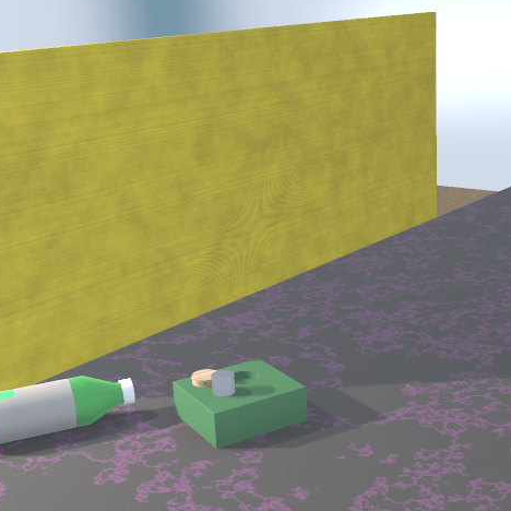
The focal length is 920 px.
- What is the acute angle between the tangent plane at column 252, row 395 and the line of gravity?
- 89°
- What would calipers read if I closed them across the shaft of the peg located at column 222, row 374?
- 2.6 centimetres
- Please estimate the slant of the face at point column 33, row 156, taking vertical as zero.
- 0°
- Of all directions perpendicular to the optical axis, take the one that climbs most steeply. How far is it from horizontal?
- 74°
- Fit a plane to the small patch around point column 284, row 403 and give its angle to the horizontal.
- 90°
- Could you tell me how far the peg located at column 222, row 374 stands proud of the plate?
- 2.2 centimetres
